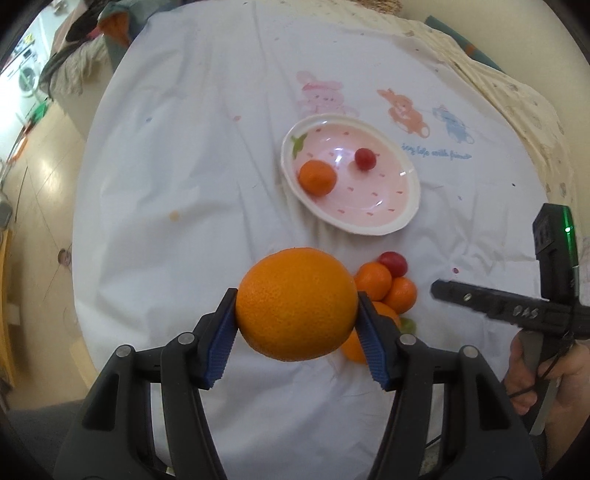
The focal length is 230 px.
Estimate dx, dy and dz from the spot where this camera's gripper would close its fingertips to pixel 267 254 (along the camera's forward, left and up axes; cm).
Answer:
(9.2, 2.8, 1.7)

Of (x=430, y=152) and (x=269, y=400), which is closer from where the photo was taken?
(x=269, y=400)

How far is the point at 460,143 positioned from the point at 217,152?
1.623 feet

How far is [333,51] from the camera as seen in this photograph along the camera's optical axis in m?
0.411

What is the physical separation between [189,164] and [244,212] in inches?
3.53

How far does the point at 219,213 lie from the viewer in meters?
0.222

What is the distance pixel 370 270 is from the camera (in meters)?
0.223

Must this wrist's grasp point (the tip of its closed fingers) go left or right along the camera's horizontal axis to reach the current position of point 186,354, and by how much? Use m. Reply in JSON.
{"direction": "left", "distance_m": 0.038}

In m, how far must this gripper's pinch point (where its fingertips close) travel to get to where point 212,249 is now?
0.112

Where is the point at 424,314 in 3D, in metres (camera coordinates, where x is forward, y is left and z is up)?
(0.236, -0.157, -0.096)

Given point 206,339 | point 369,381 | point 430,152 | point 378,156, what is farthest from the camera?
point 430,152

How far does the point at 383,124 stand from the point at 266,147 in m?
0.221

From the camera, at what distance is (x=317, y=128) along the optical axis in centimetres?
30.3

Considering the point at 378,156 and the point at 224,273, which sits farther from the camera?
the point at 378,156

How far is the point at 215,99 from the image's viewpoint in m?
0.284

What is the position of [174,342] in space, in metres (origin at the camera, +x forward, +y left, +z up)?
(0.070, 0.046, -0.040)

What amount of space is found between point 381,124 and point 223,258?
33.6cm

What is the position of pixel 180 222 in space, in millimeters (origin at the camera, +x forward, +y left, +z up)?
(205, 115, 14)

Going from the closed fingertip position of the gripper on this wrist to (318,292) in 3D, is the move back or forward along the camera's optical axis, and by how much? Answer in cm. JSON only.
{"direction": "back", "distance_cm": 3.9}

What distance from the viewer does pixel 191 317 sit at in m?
0.175

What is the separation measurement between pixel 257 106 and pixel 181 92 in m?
0.129

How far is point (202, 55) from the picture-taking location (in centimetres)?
31.1

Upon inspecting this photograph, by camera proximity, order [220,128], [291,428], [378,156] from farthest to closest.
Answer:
[378,156] > [220,128] > [291,428]

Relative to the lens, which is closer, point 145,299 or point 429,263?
point 145,299

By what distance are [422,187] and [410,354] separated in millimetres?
313

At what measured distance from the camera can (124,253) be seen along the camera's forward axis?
7.13 inches

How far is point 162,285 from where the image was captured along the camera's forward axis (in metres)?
0.182
